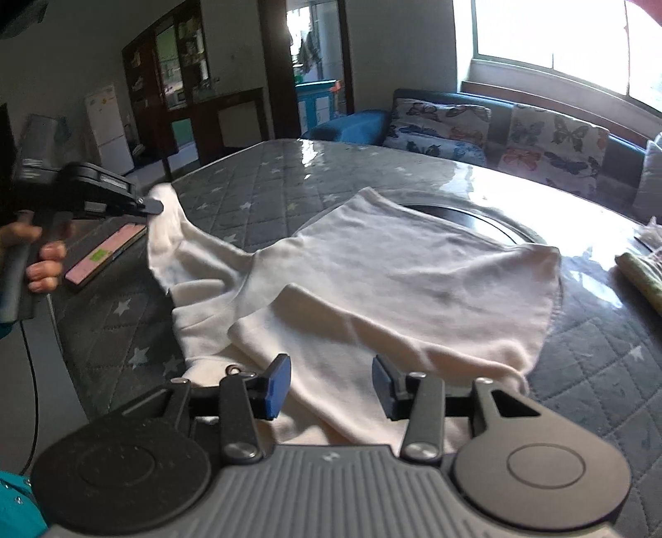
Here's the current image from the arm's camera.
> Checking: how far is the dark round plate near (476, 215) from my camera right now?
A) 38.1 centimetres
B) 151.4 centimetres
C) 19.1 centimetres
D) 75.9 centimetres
A)
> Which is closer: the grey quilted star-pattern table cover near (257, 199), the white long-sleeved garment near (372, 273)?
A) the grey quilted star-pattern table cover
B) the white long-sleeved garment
B)
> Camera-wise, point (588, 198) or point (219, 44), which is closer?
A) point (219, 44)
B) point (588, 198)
B)
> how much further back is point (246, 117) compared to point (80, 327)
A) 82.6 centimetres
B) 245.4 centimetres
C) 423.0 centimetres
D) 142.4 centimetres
B)
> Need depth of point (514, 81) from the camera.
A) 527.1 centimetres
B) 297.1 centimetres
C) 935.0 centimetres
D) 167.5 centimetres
D)
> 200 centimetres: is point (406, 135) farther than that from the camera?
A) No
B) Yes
A)
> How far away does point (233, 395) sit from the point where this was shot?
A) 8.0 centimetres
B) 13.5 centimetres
A)
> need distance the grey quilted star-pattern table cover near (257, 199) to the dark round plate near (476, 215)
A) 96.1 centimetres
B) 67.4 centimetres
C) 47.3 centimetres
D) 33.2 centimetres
D)
